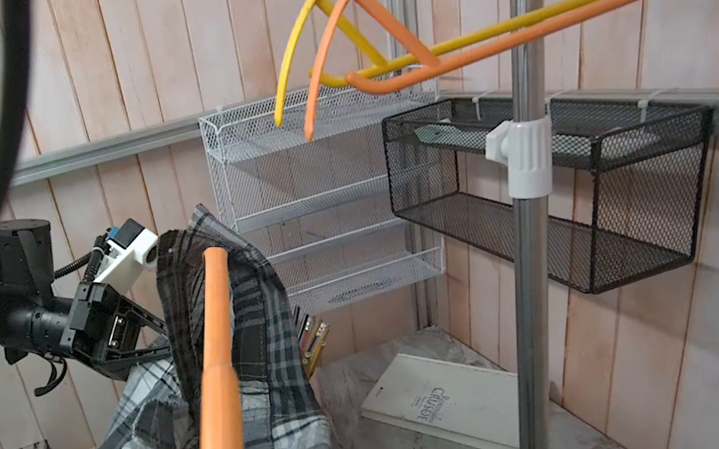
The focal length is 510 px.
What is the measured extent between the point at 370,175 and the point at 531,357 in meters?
0.451

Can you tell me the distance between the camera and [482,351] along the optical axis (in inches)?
37.14

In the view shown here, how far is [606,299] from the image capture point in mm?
727

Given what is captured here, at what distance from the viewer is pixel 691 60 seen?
0.598 m

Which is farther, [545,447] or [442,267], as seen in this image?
[442,267]

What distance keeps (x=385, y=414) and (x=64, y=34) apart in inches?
27.17

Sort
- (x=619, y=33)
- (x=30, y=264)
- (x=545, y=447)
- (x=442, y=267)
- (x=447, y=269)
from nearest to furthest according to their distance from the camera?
1. (x=30, y=264)
2. (x=545, y=447)
3. (x=619, y=33)
4. (x=442, y=267)
5. (x=447, y=269)

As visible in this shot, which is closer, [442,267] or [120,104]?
[120,104]

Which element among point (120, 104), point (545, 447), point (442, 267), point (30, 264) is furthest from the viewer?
point (442, 267)

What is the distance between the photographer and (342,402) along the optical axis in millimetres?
799

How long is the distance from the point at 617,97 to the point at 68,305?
57.8 centimetres

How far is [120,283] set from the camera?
444 mm

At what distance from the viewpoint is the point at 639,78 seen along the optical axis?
2.106 ft

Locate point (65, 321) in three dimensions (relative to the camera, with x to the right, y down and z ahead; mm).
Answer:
(-269, 82, 418)

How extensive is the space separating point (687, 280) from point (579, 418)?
253 mm

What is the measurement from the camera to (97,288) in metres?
0.426

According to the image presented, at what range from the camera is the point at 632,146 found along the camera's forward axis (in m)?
0.504

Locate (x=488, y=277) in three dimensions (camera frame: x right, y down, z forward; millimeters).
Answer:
(191, 82, 886)

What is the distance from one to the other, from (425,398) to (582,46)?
0.459 m

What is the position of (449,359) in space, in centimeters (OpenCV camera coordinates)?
(13.9, 21.2, 90.1)

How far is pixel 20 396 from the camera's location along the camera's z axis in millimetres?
730

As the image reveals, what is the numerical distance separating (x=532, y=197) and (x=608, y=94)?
0.276m
